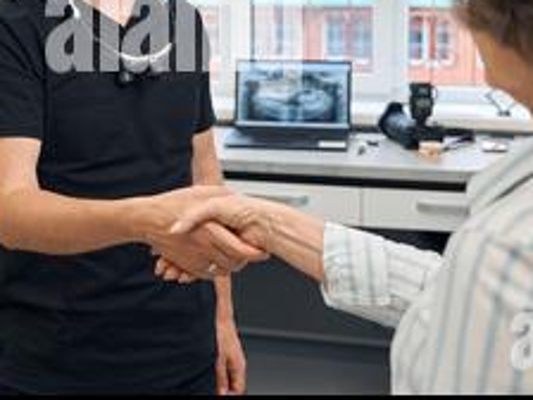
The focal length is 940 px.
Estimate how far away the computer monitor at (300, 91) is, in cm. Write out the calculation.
Endpoints: (235, 93), (351, 96)
Physical span ~ 36.4 cm
Apparent span = sqrt((351 - 235)**2 + (96 - 93)**2) = 116 px
Depth = focal length * physical span / apparent span = 940 * 36.4 / 116 = 295.0 cm
